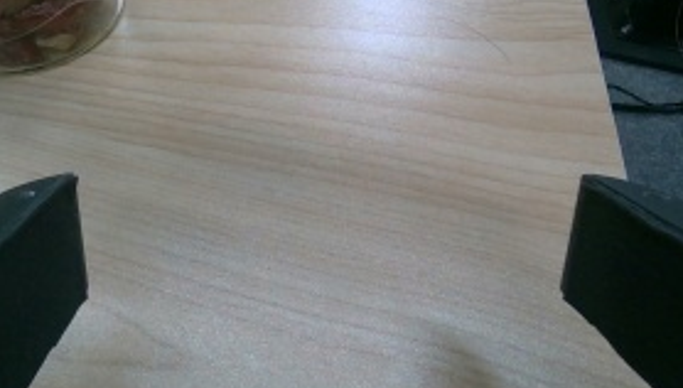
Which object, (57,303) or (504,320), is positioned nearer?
(57,303)

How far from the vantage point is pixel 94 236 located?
0.380 ft

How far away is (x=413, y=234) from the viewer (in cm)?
13.2

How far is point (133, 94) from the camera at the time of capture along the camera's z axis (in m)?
0.14

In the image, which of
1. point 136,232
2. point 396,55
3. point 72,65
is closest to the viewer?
point 136,232

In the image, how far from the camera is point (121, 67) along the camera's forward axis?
0.14 metres

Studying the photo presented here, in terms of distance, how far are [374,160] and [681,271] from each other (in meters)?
0.08

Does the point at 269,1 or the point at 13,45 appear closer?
the point at 13,45

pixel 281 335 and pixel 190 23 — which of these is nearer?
pixel 281 335

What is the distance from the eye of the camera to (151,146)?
13.2cm

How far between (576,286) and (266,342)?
5.9 centimetres

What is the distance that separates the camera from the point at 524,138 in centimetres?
15.7

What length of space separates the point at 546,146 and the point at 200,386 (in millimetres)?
112

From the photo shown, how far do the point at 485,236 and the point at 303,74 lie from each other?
0.07 meters

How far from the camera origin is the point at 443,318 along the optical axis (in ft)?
0.40

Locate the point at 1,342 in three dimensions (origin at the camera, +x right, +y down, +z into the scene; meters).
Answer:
(-0.042, 0.018, 0.062)

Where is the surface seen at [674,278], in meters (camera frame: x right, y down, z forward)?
(0.043, 0.011, 0.075)

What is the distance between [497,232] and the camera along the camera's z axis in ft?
0.45

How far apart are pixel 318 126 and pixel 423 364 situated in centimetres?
6.6

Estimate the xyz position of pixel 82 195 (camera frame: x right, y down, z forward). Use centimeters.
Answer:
(-6.2, 0.0, 12.1)

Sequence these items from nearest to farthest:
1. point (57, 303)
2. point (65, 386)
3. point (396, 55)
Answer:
point (57, 303) → point (65, 386) → point (396, 55)

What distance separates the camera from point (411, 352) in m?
0.12
